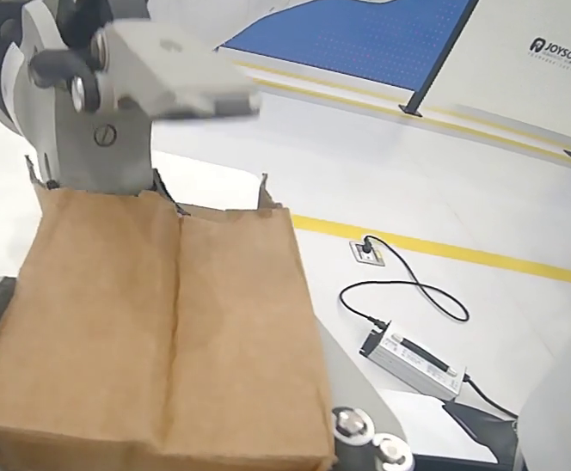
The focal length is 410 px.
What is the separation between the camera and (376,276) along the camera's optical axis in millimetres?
1693

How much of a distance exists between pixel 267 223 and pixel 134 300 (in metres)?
0.05

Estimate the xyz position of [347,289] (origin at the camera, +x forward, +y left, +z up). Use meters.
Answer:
(1.570, -0.217, -0.193)

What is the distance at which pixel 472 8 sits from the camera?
317.5 centimetres

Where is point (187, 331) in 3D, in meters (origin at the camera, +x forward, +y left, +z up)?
(0.091, 0.021, -0.021)

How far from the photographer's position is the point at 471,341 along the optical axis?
157.9cm

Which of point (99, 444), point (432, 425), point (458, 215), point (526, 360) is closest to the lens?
point (99, 444)

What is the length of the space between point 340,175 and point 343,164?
133 millimetres

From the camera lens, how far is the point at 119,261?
10.0 cm

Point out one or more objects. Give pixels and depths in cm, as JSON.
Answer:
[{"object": "grey floor", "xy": [492, 189], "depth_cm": 276.2}]

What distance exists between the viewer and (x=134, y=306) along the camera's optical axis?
3.54 inches

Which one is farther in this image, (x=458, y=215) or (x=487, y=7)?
(x=487, y=7)

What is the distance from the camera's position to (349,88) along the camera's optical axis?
344.4 cm

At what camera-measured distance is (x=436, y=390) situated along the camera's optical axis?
1269mm

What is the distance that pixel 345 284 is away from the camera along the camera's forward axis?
1587 mm

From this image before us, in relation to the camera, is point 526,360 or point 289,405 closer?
point 289,405

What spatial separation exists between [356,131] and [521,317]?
1468 millimetres
